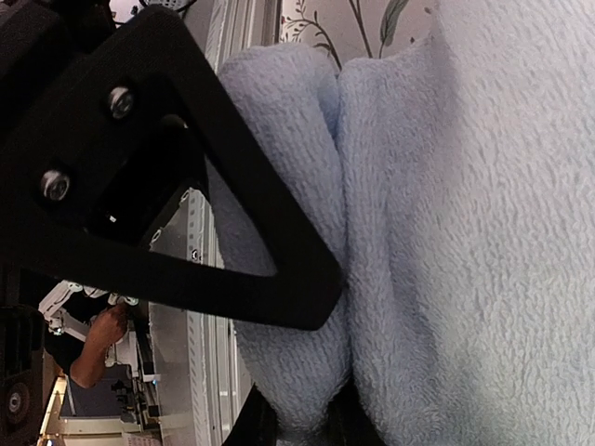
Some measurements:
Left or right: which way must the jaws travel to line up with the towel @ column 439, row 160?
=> right
